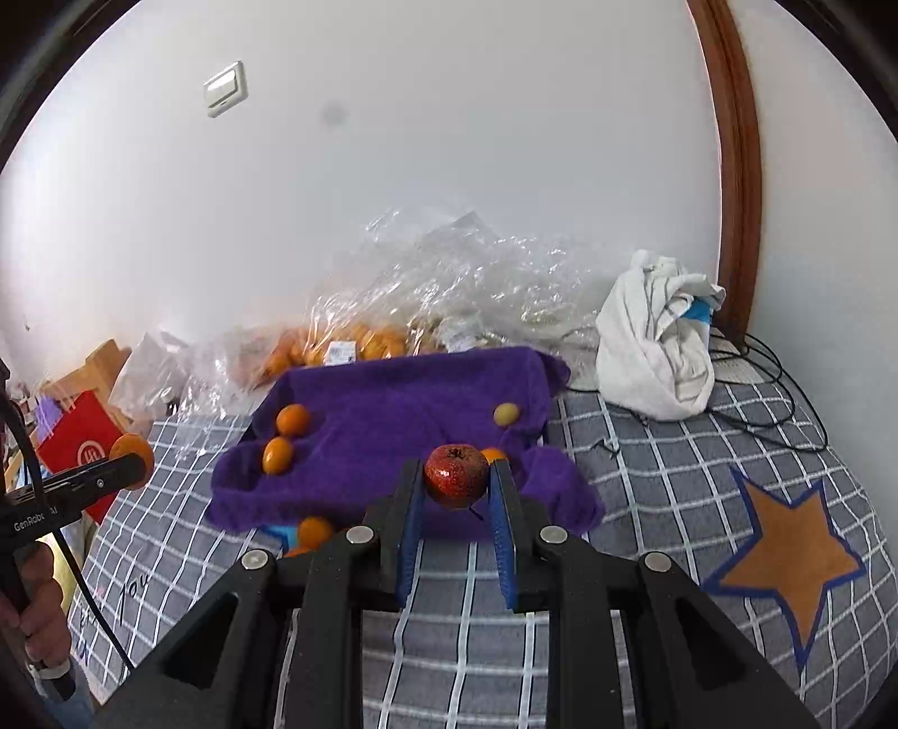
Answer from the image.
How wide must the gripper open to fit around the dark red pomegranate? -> Somewhere near 2.1 centimetres.
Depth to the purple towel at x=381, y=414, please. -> Somewhere near 38.5 centimetres.
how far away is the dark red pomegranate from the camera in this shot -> Roughly 11.1 centimetres from the viewpoint.
